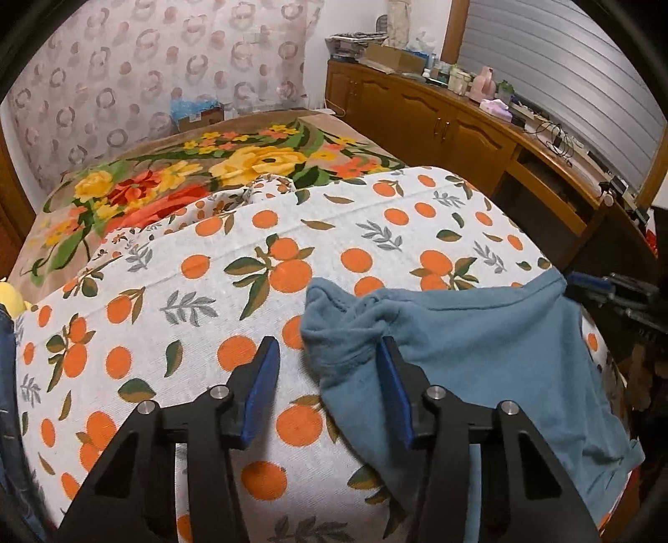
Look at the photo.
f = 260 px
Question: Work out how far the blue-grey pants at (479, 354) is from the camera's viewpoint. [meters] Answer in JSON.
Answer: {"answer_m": 0.123}

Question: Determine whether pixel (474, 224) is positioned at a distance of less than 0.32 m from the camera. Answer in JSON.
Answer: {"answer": true}

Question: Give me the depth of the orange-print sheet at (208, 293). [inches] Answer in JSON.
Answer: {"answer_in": 5.6}

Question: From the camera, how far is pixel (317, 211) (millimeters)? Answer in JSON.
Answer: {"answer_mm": 190}

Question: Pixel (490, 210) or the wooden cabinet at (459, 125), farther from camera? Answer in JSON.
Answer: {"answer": "wooden cabinet at (459, 125)"}

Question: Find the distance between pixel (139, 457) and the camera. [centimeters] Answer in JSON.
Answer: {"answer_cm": 4.5}

